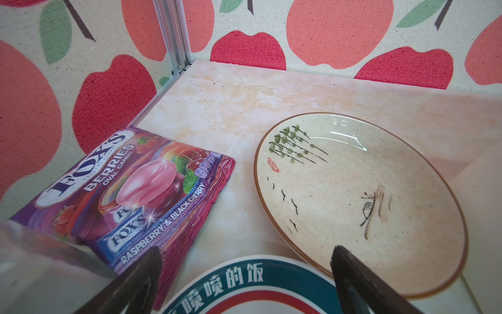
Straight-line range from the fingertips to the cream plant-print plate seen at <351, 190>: fourteen centimetres.
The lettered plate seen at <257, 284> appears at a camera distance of thirteen centimetres.
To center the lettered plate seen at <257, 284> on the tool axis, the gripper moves one centimetre right and five centimetres down.
